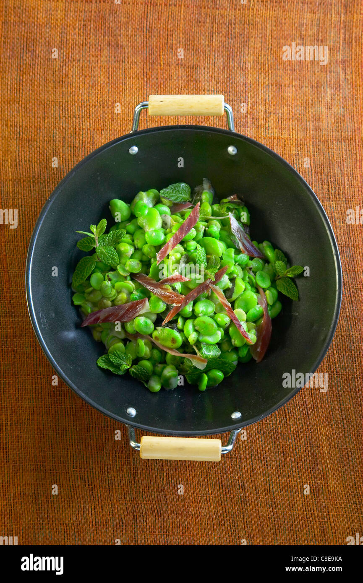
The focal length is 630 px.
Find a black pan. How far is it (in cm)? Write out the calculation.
Position in the image: (269, 222)
Endpoints: (49, 197), (325, 351)
Size in pixels = √((325 − 49)² + (351 − 197)²) = 316 px
True size ≈ 29.6 cm
Depth = focal length × true size ÷ size in pixels = 630 × 29.6 ÷ 316 = 59.0 cm
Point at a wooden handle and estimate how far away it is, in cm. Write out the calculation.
Position in the image: (180, 448)
Endpoints: (140, 447), (221, 450)
Size in pixels = √((221 − 140)² + (450 − 447)²) = 81 px
True size ≈ 7.0 cm
Depth = focal length × true size ÷ size in pixels = 630 × 7.0 ÷ 81 = 54.4 cm
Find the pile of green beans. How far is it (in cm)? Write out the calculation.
Position in the image: (194, 315)
Endpoints: (118, 199), (234, 364)
Size in pixels = √((234 − 118)² + (364 − 199)²) = 202 px
True size ≈ 19.0 cm
Depth = focal length × true size ÷ size in pixels = 630 × 19.0 ÷ 202 = 59.3 cm
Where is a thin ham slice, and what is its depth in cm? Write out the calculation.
Position in the image: (172, 351)
Endpoints: (126, 333), (206, 364)
Size in pixels = √((206 − 126)² + (364 − 333)²) = 86 px
True size ≈ 7.9 cm
Depth = focal length × true size ÷ size in pixels = 630 × 7.9 ÷ 86 = 57.9 cm
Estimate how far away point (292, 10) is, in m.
0.715
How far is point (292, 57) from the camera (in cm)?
71.1
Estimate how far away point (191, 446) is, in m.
0.537
